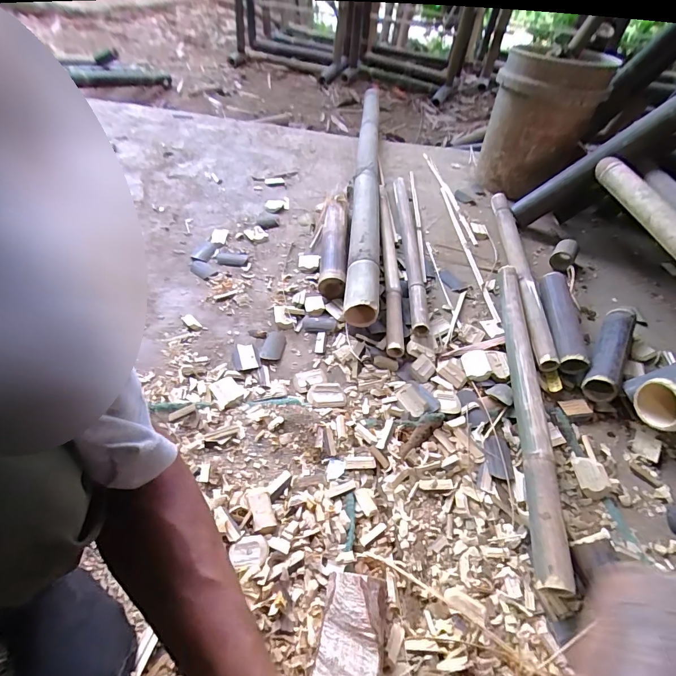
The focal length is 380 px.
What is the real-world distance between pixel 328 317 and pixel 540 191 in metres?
0.699

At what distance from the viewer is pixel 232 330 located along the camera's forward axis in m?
0.741

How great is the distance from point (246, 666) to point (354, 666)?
23.0cm

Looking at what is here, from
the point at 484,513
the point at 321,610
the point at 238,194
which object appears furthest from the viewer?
the point at 238,194

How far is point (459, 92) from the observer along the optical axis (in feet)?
7.271

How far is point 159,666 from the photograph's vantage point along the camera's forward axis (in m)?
0.413

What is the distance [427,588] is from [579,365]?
495mm

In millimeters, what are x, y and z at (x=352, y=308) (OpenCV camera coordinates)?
(27, -55, 707)

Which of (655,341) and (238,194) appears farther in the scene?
(238,194)

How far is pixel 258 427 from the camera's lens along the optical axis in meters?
0.605

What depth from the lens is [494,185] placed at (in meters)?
1.176

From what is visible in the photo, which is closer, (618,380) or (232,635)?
(232,635)

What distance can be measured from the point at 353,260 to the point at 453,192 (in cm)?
58.1

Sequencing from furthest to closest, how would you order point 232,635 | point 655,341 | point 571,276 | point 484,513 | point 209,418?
point 571,276
point 655,341
point 209,418
point 484,513
point 232,635

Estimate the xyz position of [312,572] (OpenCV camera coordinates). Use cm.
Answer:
(-3.2, 30.0, 48.0)

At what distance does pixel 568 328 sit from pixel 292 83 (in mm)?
2165

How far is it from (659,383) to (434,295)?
0.464 metres

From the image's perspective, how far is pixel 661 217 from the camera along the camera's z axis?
74.9 centimetres

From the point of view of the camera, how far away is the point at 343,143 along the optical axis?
1400 millimetres

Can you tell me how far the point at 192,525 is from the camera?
278 mm

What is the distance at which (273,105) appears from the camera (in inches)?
73.15

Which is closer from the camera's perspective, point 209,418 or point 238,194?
point 209,418

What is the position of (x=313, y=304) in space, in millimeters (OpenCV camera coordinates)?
(-52, -70, 799)
